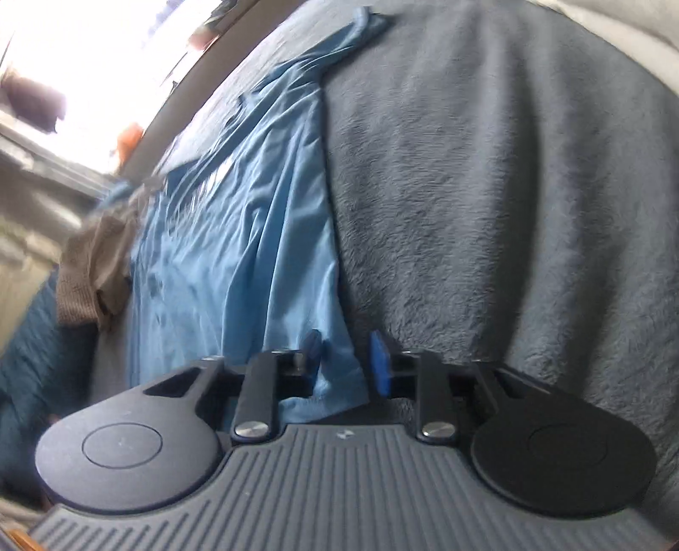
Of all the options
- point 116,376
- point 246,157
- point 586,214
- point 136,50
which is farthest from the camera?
point 136,50

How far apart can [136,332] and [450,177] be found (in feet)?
1.84

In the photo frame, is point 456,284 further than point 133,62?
No

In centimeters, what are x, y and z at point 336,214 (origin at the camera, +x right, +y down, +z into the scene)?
(-0.7, -4.1, 24.6)

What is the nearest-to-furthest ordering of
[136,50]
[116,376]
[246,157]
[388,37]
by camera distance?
1. [388,37]
2. [246,157]
3. [116,376]
4. [136,50]

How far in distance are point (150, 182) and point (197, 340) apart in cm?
69.3

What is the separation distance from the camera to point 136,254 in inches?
23.42

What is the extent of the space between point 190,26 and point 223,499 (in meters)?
2.71

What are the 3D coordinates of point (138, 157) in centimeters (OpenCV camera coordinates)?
(-134.2, -70.9, 167.3)

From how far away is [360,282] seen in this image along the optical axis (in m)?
0.20

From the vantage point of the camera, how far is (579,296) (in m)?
0.12

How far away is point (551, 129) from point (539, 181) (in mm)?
40

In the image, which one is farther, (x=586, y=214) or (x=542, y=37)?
(x=542, y=37)

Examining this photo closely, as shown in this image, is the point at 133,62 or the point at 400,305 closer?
the point at 400,305

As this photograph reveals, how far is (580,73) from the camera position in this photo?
0.14 meters

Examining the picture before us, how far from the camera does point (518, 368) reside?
0.12 metres

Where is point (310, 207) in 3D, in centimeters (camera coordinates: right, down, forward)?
(-2.8, -4.8, 25.6)

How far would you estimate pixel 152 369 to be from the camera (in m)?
0.38

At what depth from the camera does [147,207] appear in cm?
73.7

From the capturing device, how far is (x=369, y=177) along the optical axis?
239 millimetres

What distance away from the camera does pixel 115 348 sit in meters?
0.57

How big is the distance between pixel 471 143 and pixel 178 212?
53.5cm

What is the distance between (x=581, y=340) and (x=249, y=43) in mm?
1985
